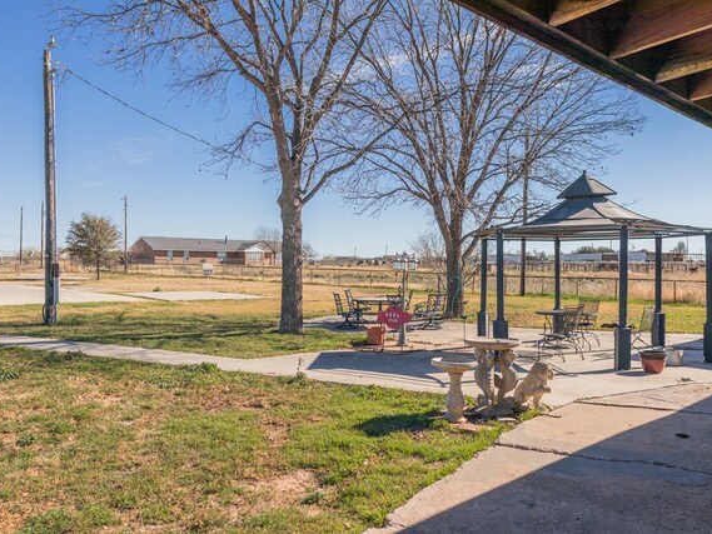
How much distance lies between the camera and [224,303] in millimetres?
22759

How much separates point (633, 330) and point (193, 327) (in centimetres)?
1046

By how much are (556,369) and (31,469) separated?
24.1 feet

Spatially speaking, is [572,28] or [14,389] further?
[14,389]

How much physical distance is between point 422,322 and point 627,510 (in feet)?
40.1

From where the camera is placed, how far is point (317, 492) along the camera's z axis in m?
4.01

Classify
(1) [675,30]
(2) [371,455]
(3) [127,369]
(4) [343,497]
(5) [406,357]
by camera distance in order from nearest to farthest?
(1) [675,30], (4) [343,497], (2) [371,455], (3) [127,369], (5) [406,357]

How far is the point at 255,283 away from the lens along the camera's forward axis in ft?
136

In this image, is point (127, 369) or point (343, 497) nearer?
point (343, 497)

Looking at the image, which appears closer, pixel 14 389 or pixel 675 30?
pixel 675 30

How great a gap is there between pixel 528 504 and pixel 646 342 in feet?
33.7

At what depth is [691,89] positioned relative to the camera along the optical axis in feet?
11.9

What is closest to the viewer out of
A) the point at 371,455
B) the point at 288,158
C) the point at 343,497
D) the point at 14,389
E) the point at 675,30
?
the point at 675,30

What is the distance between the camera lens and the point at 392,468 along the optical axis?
440 cm

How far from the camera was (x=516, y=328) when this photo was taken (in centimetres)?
1530

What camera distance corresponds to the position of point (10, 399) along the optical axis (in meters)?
6.54

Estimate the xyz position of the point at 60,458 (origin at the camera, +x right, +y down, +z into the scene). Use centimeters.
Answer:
(-244, 158, 467)

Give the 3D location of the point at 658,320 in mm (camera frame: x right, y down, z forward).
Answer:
(5881, 1047, 11241)

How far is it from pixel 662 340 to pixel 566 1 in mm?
10502

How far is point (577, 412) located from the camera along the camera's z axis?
6292mm

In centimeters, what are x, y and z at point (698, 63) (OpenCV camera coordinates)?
(186, -111, 314)

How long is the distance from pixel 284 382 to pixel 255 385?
418mm

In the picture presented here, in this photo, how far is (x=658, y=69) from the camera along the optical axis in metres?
3.30
